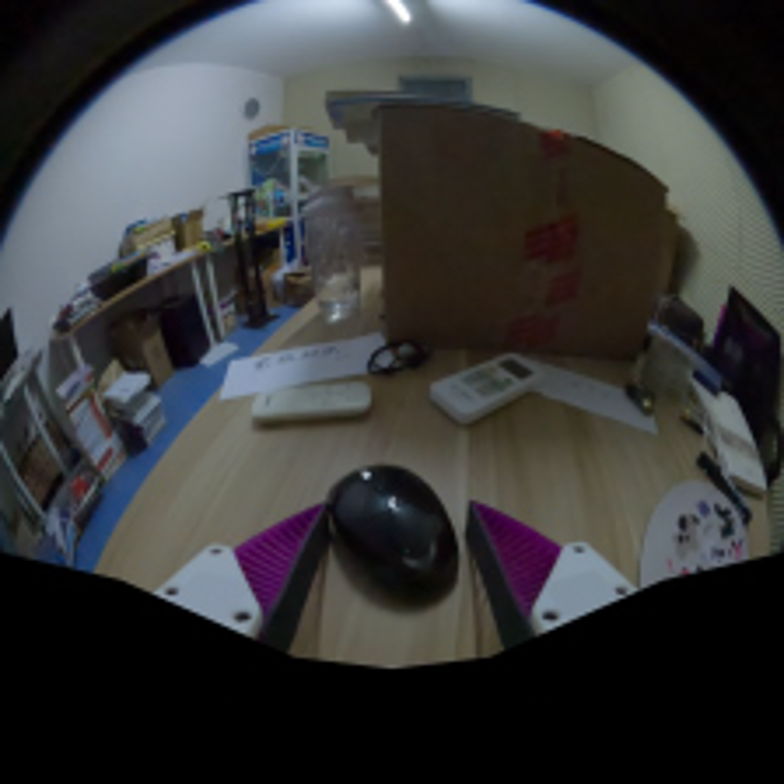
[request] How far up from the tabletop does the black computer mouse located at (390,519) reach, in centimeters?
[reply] 4.1 cm
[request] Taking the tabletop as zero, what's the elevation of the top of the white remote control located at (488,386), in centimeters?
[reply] 1.8 cm
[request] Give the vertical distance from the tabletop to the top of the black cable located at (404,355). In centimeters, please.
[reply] 1.7 cm
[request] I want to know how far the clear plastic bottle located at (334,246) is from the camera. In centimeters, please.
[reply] 41.5 cm
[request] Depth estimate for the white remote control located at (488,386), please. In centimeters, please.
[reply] 30.1 cm
